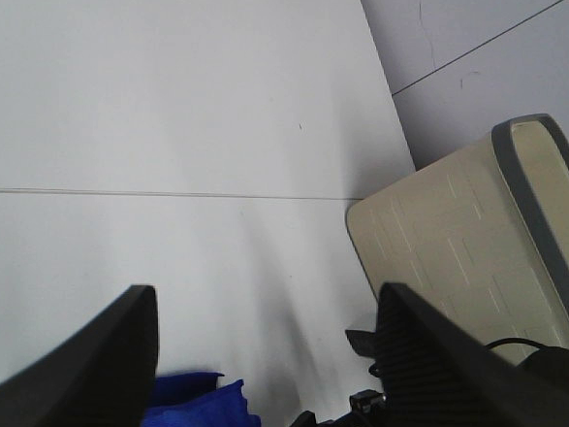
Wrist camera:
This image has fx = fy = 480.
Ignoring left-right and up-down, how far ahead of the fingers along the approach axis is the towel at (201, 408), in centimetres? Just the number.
15.9
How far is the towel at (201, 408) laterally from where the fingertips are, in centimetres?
left 4.3
